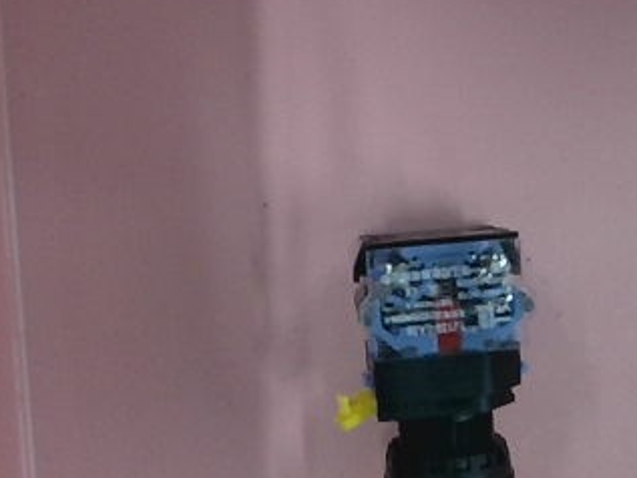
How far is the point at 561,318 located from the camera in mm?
220

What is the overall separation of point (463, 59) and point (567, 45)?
2.4 cm

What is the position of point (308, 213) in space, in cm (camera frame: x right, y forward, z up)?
(-0.2, 21.6, 0.6)

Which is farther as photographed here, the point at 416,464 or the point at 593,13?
the point at 593,13

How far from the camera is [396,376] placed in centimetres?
18.9

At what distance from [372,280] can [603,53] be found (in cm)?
7.8

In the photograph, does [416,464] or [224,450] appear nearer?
[416,464]

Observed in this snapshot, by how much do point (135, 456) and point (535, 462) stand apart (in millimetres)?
97

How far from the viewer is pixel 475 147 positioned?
8.47 inches

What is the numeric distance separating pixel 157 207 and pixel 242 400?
0.05 meters

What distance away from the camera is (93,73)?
21.2 centimetres

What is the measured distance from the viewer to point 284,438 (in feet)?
0.73

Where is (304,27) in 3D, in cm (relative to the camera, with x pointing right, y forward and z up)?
(-0.3, 21.1, 4.8)

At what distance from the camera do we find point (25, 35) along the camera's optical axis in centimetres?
21.0

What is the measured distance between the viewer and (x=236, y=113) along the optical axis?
0.700 ft

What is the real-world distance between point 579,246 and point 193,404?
0.10 m

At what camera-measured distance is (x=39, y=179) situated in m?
0.21

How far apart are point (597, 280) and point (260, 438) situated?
0.09 meters

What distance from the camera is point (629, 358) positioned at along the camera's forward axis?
222mm

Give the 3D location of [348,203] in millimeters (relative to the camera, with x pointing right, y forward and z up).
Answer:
(7, 216, 8)
